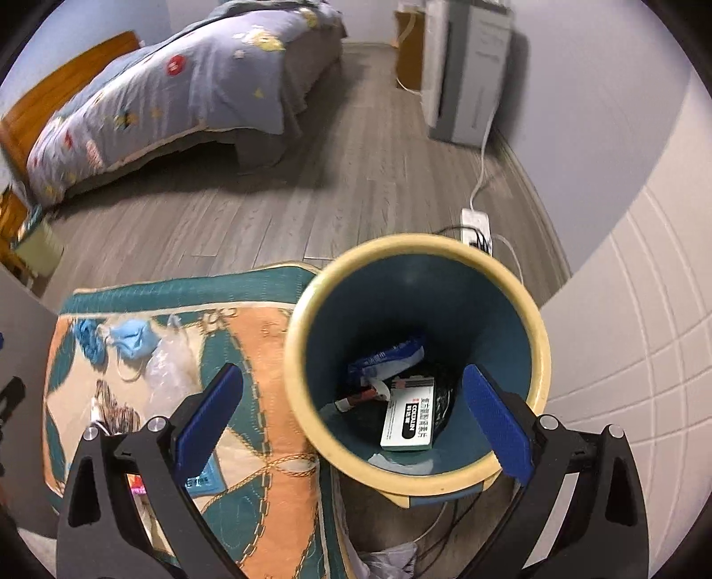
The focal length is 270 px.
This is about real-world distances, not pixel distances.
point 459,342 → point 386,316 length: 12 cm
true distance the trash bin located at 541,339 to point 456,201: 57 cm
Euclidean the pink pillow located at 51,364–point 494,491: not in frame
